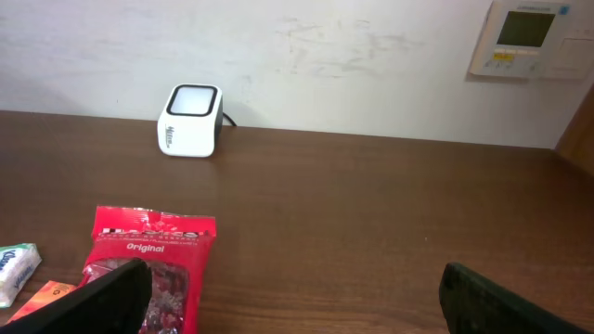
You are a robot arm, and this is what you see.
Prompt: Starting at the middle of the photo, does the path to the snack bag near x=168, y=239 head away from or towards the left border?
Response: Towards.

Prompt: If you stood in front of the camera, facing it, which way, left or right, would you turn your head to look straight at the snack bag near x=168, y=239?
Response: Right.

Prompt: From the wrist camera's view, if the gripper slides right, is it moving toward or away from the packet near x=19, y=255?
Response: Away from.

